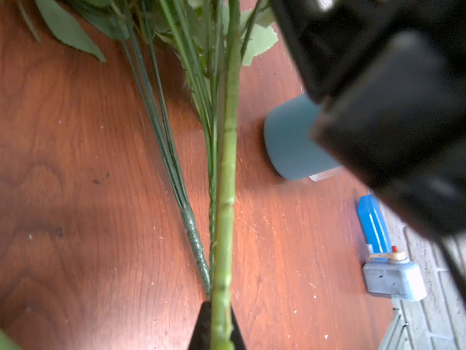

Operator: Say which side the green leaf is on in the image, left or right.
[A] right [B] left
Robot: B
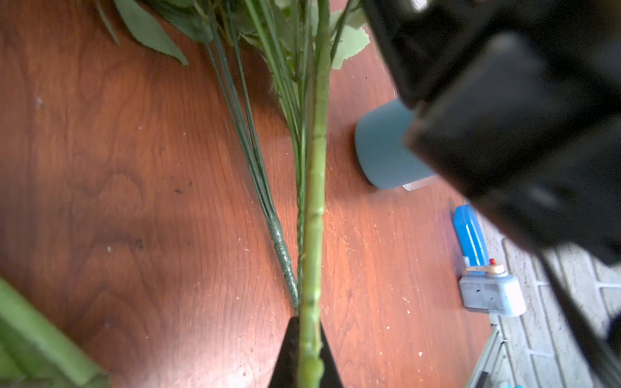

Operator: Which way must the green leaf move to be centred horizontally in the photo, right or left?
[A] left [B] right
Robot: B
